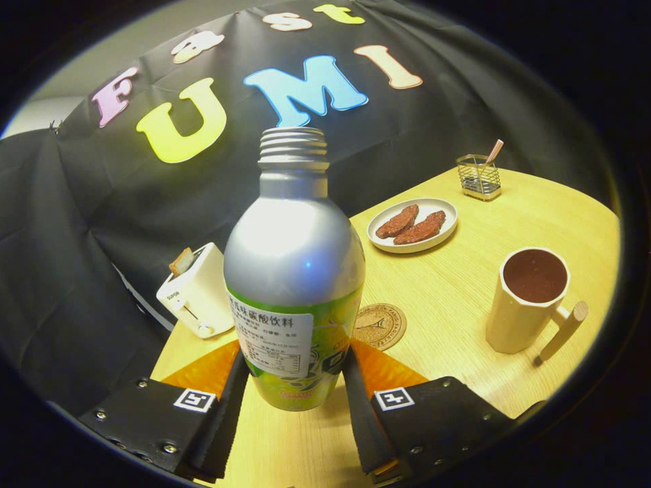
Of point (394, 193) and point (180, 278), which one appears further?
point (394, 193)

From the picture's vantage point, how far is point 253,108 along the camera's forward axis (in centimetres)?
50.4

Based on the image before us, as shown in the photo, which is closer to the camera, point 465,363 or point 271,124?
point 465,363

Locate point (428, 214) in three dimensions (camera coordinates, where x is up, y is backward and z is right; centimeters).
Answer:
(7.9, -47.5, 24.2)

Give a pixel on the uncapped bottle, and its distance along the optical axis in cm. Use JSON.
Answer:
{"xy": [294, 271], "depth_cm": 7.5}

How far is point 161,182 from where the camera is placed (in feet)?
1.65

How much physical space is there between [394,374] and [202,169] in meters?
0.66

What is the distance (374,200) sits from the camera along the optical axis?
691mm

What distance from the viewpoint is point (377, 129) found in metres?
0.61

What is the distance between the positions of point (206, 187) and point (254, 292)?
0.60 metres

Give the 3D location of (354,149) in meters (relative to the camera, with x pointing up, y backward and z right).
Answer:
(0.328, -0.617, 0.095)

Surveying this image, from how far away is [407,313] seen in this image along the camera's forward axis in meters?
0.28

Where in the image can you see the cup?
[527,301]

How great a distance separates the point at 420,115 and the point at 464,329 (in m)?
0.77

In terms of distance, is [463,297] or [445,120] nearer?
[463,297]

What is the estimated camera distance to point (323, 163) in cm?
8.5

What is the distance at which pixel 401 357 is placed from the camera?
0.23 meters

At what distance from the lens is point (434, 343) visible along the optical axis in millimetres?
226

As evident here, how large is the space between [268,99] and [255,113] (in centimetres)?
6.8
